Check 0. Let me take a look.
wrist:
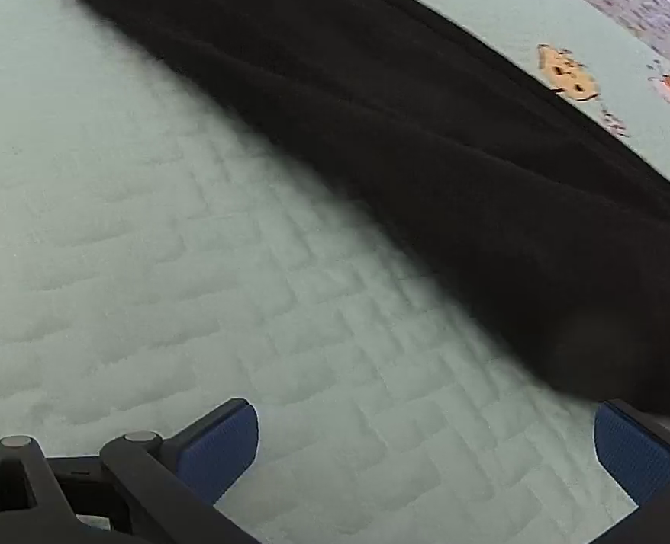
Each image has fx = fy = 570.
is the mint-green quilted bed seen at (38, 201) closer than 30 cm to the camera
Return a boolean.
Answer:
true
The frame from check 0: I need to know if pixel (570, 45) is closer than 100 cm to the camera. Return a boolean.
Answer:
true
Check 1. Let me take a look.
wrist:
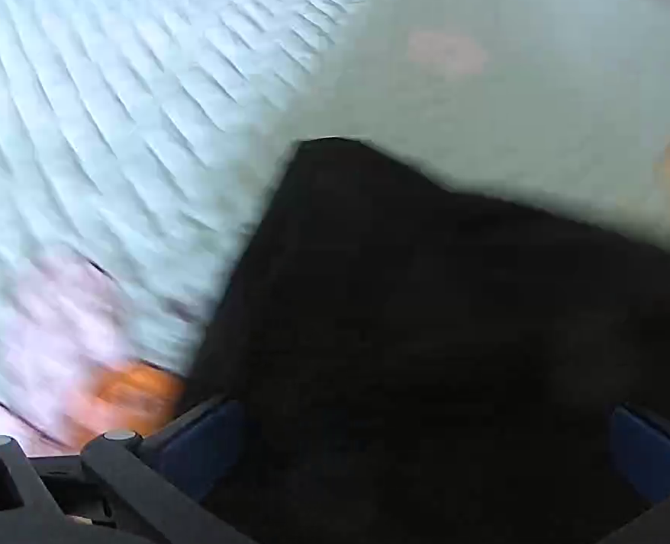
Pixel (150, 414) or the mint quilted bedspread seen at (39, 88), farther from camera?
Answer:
Probably the mint quilted bedspread seen at (39, 88).
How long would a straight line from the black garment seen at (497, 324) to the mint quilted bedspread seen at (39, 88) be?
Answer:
28.8 cm
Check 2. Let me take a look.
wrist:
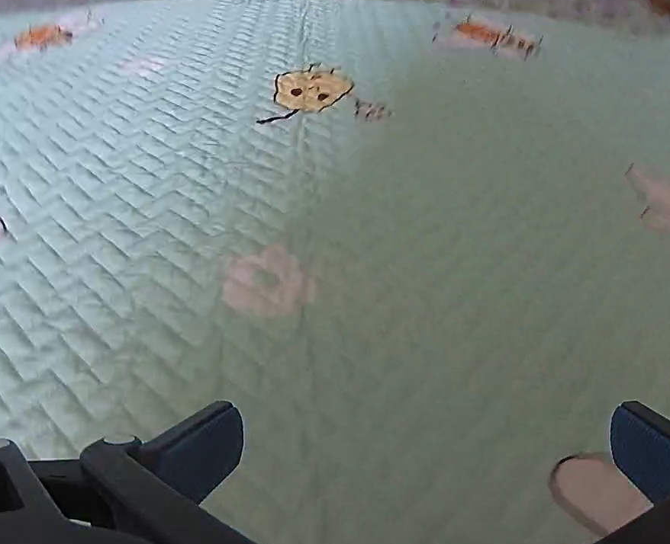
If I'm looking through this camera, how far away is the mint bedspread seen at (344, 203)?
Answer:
Estimated at 35.6 cm.
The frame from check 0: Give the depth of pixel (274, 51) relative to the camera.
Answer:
It's about 28.6 cm away.
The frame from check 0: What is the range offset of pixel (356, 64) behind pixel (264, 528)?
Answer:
Close to 15.8 cm.
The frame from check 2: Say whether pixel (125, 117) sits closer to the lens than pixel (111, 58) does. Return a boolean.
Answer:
true
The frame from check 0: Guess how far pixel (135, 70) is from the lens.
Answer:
I'd say 25.2 cm.
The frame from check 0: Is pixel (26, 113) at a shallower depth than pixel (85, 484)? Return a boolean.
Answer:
false
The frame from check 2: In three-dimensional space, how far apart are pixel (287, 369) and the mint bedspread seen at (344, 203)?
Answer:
The distance is about 13.6 cm.
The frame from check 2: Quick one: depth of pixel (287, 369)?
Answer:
25.4 cm from the camera.
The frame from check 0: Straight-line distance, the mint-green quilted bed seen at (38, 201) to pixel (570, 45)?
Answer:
Close to 53.8 cm.
